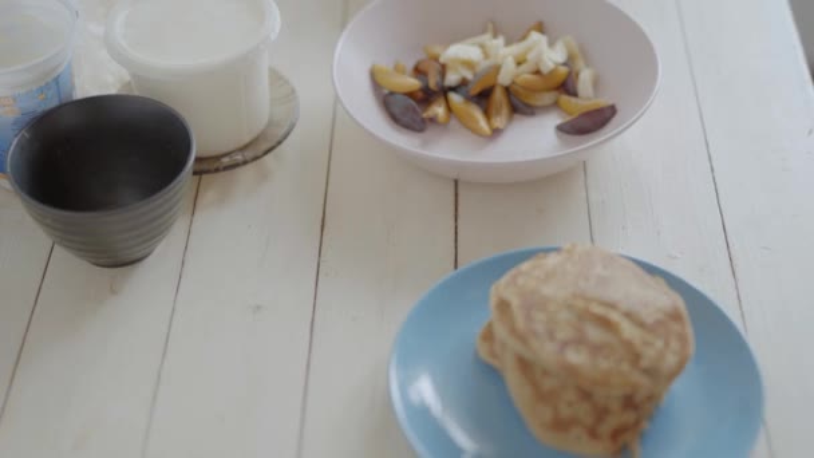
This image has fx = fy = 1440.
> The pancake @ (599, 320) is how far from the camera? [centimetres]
Roughly 76 cm.
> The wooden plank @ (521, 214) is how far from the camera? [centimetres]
Roughly 94 cm.
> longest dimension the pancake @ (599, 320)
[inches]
Roughly 4 in.
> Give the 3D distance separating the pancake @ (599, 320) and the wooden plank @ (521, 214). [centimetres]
~19 cm
